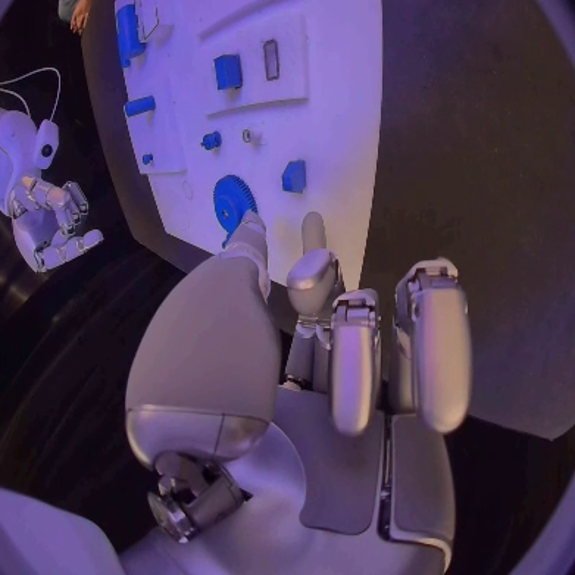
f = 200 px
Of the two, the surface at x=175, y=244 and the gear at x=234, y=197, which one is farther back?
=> the surface at x=175, y=244
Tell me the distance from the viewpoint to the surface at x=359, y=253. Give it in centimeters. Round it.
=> 17 centimeters
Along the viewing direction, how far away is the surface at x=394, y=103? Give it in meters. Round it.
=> 0.10 meters
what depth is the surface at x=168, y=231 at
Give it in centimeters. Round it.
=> 36 centimeters
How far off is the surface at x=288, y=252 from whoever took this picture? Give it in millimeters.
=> 215 millimeters
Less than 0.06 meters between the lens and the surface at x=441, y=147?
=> no
